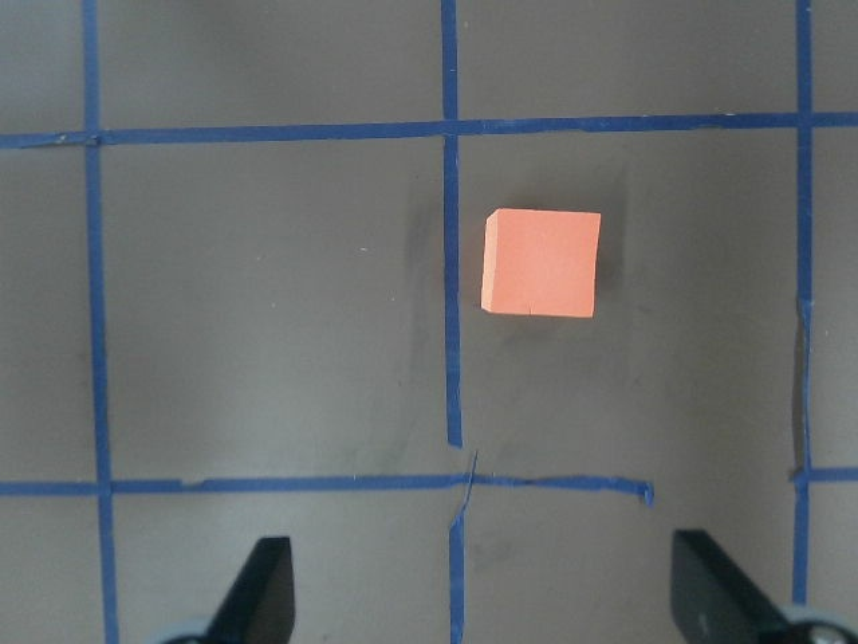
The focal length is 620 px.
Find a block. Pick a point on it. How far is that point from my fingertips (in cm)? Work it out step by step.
Where the fingertips would meet: at (478, 548), depth ≈ 16.0 cm
Block: at (540, 251), depth ≈ 35.9 cm
Ahead = object depth − fingertip depth = 35.9 − 16.0 = 19.9 cm
Right of the fingertips ≈ 5.1 cm
Down from the fingertips ≈ -10.0 cm
Total distance = √(ahead² + right² + down²) = √(19.9² + 5.1² + (-10.0)²) = 22.8 cm
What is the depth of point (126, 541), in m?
0.432
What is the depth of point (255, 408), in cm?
42.5
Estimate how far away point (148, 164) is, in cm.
41.6
